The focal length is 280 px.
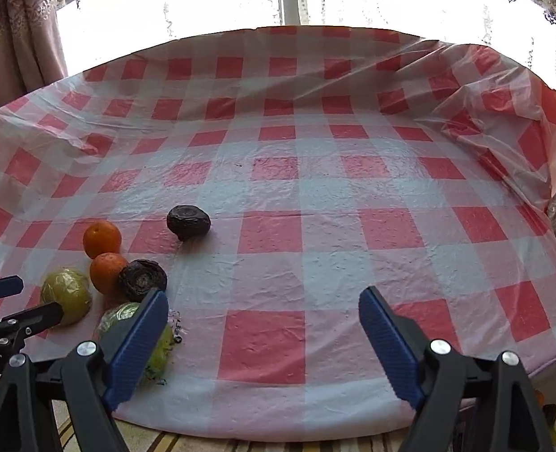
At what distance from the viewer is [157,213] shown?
28.6 cm

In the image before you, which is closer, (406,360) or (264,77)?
(406,360)

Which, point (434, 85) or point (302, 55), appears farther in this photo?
point (302, 55)

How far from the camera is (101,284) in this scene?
0.19 metres

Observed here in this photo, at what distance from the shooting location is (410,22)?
0.48 meters

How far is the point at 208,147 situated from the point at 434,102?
401 mm

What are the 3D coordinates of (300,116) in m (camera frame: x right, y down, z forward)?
(0.043, -0.197, 0.469)

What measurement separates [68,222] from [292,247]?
29.5 centimetres

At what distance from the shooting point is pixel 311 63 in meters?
0.49

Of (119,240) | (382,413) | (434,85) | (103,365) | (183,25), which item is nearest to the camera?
(103,365)

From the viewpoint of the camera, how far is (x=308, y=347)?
17.0cm

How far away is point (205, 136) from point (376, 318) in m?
0.42

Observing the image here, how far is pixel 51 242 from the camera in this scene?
263 millimetres

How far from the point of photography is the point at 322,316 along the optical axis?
0.614ft

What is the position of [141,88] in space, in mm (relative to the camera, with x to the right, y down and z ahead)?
(-295, -300, 493)

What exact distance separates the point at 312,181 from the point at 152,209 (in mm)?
187

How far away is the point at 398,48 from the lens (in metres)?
0.46

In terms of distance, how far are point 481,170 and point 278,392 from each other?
1.263ft

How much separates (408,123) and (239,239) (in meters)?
0.39

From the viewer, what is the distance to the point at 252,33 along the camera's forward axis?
0.48m

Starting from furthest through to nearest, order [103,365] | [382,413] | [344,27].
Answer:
[344,27], [382,413], [103,365]

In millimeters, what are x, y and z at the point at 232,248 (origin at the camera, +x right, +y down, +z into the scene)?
(-40, 20, 242)

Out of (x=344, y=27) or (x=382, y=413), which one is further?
(x=344, y=27)
